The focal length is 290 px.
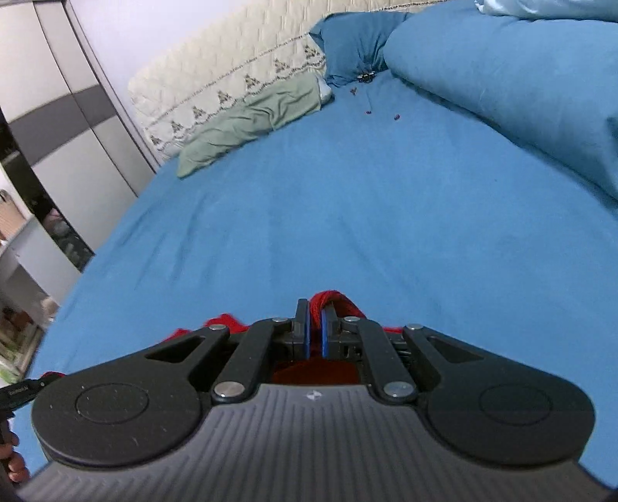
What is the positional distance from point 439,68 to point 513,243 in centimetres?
38.9

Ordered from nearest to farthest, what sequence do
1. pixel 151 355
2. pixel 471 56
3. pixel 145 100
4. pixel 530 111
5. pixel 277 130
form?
pixel 151 355, pixel 530 111, pixel 471 56, pixel 277 130, pixel 145 100

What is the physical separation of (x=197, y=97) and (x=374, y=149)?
1021 mm

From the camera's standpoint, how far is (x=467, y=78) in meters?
0.346

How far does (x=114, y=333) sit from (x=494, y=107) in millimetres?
730

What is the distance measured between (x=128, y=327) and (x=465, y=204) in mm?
561

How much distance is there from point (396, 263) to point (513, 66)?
0.999ft

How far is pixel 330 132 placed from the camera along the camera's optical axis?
2.302ft

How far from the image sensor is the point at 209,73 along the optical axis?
107.0 centimetres

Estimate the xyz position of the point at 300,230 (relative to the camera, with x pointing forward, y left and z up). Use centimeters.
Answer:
(41.3, 2.1, 2.2)

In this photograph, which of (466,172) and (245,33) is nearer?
(466,172)

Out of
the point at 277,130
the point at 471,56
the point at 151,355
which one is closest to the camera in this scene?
the point at 151,355

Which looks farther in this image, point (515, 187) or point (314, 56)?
point (314, 56)

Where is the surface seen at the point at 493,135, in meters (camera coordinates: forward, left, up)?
(0.356, -0.274, 0.169)

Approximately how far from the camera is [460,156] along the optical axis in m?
0.374

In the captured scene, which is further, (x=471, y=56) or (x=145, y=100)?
(x=145, y=100)

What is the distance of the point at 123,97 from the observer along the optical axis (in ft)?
4.095

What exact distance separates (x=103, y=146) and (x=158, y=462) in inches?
67.91

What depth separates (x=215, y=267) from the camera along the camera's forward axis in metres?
0.442

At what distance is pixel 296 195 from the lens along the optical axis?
504 mm

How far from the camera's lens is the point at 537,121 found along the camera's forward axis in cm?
23.0

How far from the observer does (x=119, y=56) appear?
1120 millimetres

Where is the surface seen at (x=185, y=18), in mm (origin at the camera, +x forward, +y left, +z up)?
(1029, 677, 1186)
